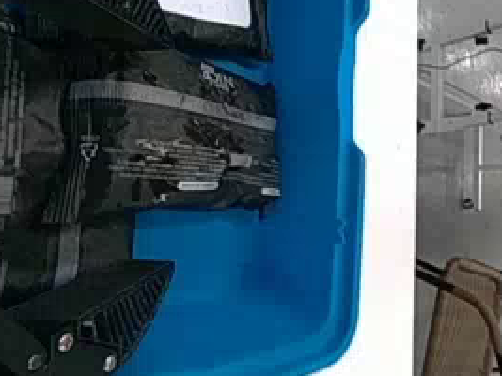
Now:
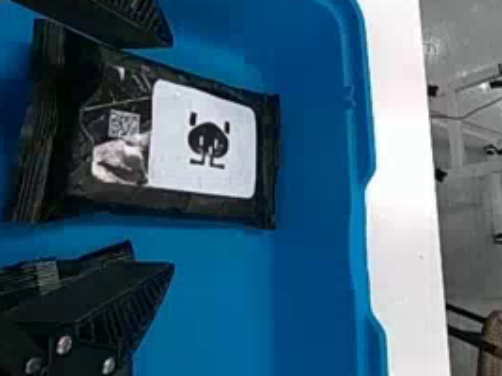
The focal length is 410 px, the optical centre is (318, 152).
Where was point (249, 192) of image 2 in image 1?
[249, 28]
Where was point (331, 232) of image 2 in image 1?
[324, 70]
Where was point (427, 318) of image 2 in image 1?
[399, 203]
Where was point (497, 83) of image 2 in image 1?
[482, 40]
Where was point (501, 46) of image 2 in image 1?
[489, 18]
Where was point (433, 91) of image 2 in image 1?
[421, 45]
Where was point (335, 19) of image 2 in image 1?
out of view
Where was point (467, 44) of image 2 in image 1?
[456, 11]
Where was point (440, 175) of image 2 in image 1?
[419, 127]
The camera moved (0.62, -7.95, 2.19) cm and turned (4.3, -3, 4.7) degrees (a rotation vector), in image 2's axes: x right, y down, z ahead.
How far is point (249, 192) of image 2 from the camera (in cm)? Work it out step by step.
Same point in image 1: (249, 28)
Lens distortion: small
With the camera's turn undone = (249, 28) rotated by (-4.3, 3, -4.7) degrees = (264, 67)
Parallax in y = 67 − 192 = -125 px
Pixels from centre = 67 − 152 = -85 px
Depth = (focal length × move down − pixels from centre × move ahead) / parallax = (410 × (-7.95) − (-85) × 2.19) / (-125) = (-3259.5 − (-186.15)) / (-125) = -3073.35 / (-125) = 24.6 cm
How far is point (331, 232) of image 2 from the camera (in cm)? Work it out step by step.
Same point in image 1: (324, 70)
Lens distortion: small
With the camera's turn undone = (324, 70) rotated by (-4.3, 3, -4.7) degrees = (340, 100)
Parallax in y = 100 − 232 = -132 px
Pixels from centre = 100 − 152 = -52 px
Depth = (focal length × move down − pixels from centre × move ahead) / parallax = (410 × (-7.95) − (-52) × 2.19) / (-132) = (-3259.5 − (-113.88)) / (-132) = -3145.62 / (-132) = 23.8 cm
